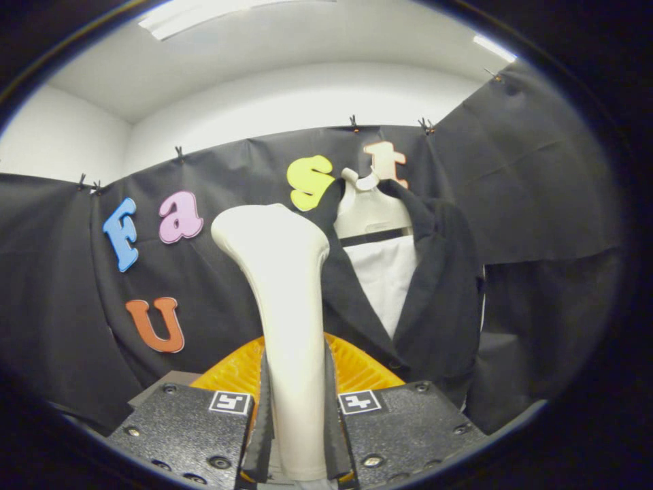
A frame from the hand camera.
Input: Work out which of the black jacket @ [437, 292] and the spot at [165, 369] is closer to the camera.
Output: the black jacket @ [437, 292]
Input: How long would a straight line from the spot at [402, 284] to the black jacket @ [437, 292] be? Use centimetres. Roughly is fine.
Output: 6 cm
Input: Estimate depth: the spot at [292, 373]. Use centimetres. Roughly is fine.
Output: 9 cm
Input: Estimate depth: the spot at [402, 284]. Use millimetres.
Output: 327 mm
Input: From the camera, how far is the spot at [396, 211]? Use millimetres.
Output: 369 mm
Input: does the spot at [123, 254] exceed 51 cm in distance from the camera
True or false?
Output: true
